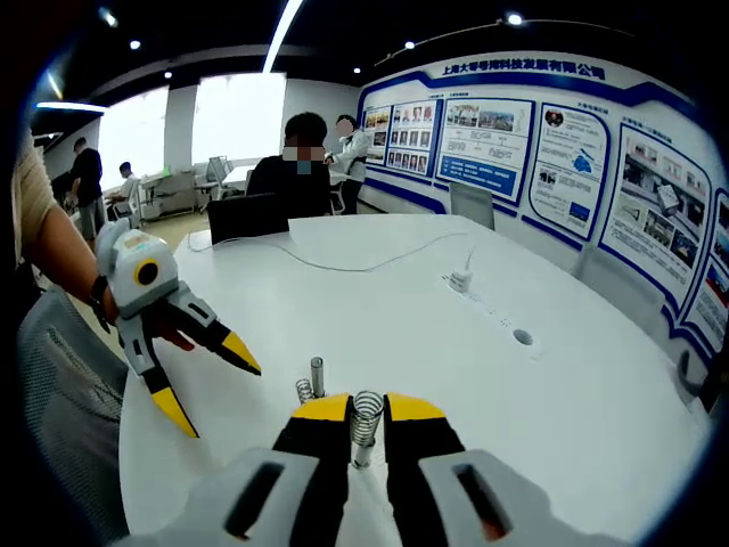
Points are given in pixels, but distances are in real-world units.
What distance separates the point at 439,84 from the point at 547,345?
10.596 ft

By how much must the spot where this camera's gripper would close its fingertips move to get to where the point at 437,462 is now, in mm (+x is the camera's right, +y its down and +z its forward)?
(15, -13, -76)

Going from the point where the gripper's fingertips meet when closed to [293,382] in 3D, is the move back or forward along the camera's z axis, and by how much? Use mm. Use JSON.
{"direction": "forward", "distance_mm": 116}

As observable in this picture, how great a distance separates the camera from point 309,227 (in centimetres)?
68.9

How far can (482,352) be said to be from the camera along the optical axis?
311 mm

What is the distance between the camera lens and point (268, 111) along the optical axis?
3.299m

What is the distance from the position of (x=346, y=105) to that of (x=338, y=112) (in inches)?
9.53

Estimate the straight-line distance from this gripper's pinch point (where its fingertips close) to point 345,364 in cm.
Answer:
15.8

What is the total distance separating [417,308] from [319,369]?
23.1 centimetres

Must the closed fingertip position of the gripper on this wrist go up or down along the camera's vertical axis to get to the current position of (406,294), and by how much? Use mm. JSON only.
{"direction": "up", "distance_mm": 40}

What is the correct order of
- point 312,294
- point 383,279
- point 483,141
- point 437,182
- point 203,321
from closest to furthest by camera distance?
point 203,321
point 312,294
point 383,279
point 483,141
point 437,182

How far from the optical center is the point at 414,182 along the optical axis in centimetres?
309.4

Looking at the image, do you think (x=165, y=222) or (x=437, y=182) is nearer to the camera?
(x=437, y=182)

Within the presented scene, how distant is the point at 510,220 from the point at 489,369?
2.133 meters

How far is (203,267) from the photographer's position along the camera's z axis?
42.9cm

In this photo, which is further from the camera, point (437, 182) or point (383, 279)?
point (437, 182)

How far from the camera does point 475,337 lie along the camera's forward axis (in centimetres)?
33.9

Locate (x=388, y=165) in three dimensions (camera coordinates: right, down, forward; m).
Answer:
(0.322, -1.865, 3.530)

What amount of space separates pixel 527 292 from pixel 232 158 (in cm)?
473.0

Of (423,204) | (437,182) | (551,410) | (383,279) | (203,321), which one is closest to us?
(203,321)

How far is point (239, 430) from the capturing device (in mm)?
176

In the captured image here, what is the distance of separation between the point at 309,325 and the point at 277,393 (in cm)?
12.0

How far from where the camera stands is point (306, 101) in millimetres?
3550

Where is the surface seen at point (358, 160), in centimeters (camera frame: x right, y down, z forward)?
(-11.3, -129.2, 231.5)

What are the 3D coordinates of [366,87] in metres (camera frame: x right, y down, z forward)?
(-0.053, -3.863, 3.611)

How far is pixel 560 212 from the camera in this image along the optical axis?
4.707 feet

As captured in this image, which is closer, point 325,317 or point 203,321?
point 203,321
